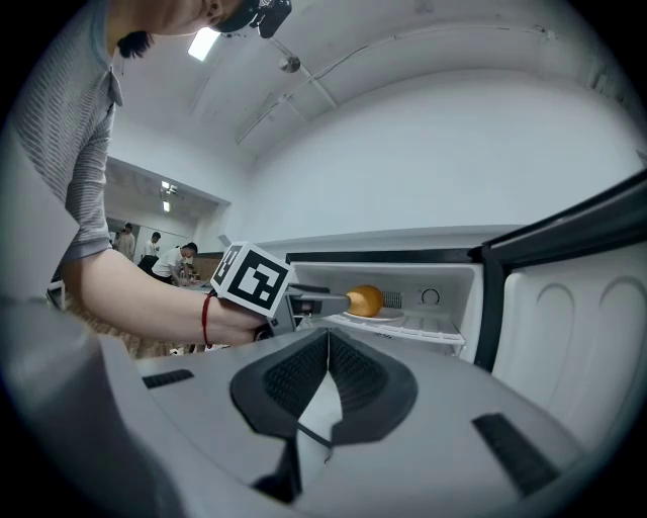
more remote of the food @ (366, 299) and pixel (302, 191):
pixel (302, 191)
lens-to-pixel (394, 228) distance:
93 centimeters
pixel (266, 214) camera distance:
193 centimeters
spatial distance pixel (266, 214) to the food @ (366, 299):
196 centimeters
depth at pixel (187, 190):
205 centimeters
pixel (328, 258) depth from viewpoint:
31 centimeters
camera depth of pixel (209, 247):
295 centimeters
